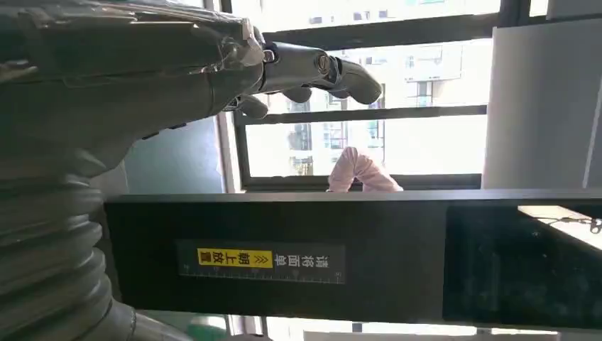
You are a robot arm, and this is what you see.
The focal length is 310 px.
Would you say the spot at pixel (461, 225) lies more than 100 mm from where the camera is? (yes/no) yes
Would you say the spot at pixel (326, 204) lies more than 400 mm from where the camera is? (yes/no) no
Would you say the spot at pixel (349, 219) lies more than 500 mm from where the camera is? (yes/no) no
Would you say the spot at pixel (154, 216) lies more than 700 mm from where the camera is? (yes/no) no
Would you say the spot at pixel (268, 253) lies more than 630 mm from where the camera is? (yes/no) no
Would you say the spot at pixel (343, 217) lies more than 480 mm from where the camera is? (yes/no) no
